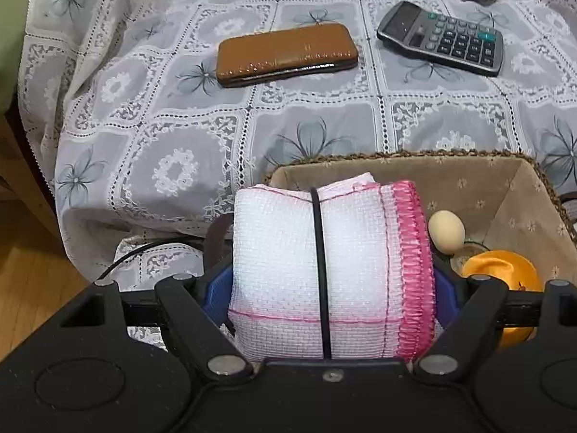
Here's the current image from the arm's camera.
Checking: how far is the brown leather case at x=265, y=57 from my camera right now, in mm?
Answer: Maybe 363 millimeters.
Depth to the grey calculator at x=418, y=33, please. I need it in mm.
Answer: Estimated at 396 millimeters.
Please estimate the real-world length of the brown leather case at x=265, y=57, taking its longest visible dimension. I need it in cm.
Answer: That's around 15.0 centimeters.
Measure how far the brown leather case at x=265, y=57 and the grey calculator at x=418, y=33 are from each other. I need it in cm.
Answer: Looks like 18.1 centimeters.
